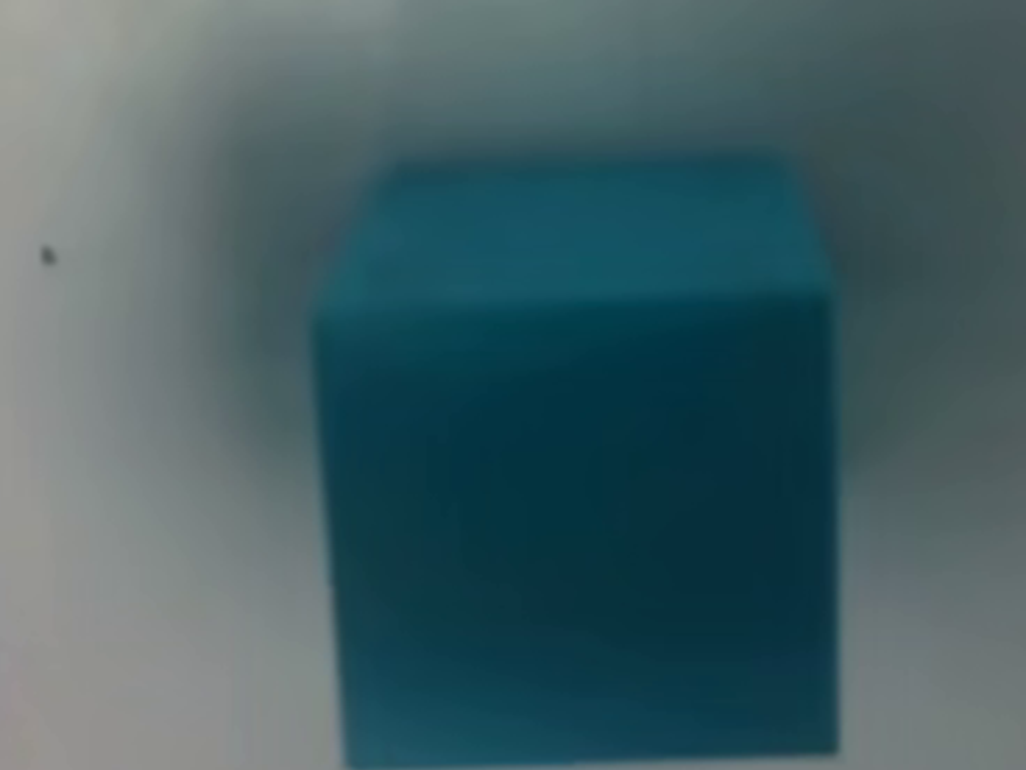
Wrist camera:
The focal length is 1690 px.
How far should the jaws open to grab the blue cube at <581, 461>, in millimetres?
38 millimetres
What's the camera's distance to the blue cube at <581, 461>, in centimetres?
12.6 centimetres
